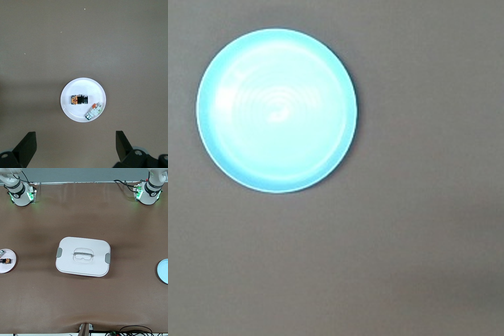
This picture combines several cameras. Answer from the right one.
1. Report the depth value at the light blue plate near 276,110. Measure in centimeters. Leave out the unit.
59.7
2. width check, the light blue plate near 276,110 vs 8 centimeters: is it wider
Yep
